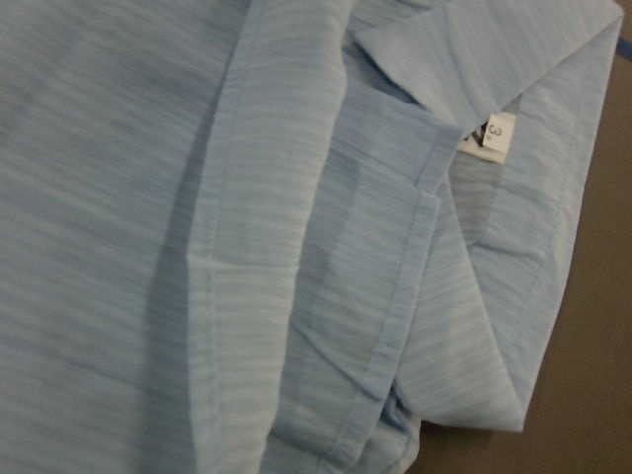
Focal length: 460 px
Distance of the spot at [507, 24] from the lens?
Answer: ~8.1 inches
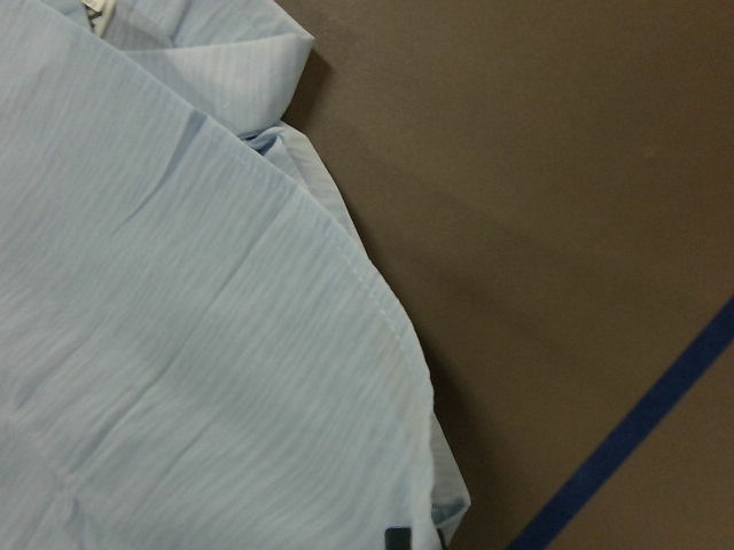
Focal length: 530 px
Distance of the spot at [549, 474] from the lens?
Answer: ~7.8 inches
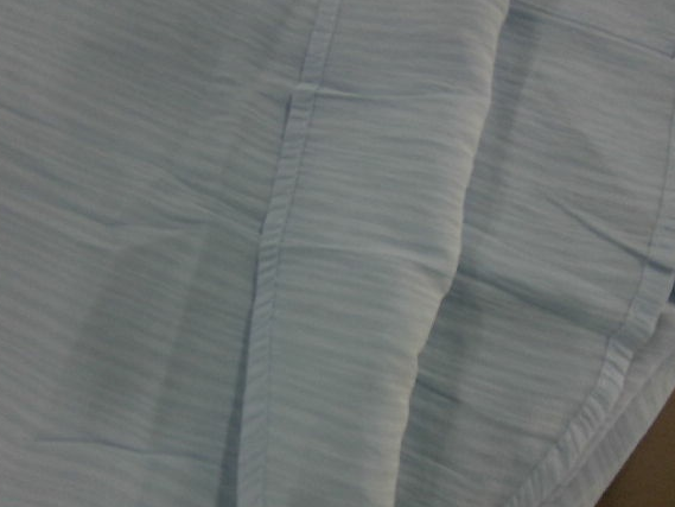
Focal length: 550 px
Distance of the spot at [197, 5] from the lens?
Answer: ~7.8 inches
